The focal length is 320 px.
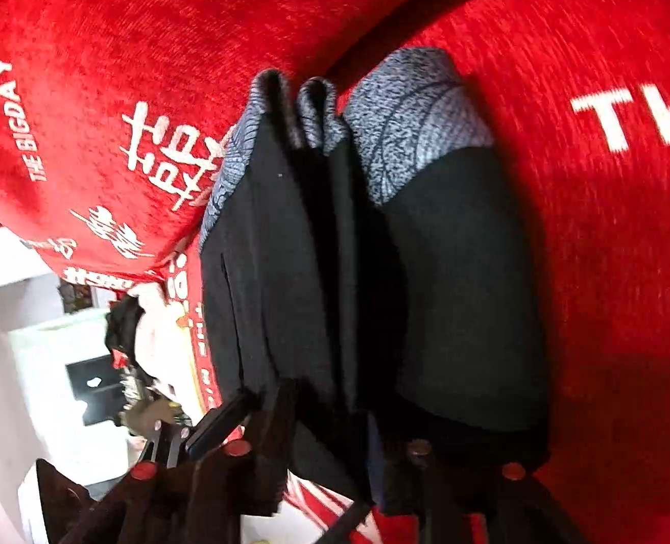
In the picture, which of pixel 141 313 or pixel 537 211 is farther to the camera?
pixel 141 313

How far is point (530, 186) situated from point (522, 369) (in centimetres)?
8.2

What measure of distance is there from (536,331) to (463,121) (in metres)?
0.09

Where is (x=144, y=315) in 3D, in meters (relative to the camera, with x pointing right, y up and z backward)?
(-0.815, -0.167, -1.160)

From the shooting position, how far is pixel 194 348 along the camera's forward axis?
571mm

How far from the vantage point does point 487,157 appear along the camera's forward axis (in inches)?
4.49

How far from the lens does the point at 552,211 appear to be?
114 millimetres

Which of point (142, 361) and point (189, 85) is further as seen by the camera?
point (142, 361)

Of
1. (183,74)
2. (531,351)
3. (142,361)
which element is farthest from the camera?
(142,361)

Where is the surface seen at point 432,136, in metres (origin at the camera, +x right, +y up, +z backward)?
(0.041, 0.058, -0.121)

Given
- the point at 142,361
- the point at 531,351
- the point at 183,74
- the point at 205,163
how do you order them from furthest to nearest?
the point at 142,361
the point at 205,163
the point at 183,74
the point at 531,351

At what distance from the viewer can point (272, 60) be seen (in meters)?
0.17

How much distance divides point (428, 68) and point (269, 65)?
0.369 feet

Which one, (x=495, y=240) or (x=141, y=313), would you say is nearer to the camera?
(x=495, y=240)

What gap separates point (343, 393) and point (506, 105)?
161 millimetres

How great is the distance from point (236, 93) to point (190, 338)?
1.710 feet

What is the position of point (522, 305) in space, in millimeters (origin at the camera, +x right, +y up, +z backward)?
(74, -11, -108)

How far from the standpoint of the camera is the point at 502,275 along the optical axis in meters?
0.11

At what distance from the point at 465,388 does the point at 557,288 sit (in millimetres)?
62

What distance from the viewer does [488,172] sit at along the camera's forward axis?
0.11 metres

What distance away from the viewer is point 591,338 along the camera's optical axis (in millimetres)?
101

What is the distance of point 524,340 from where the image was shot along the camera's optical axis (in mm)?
107

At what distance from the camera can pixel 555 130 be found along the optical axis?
0.346 ft
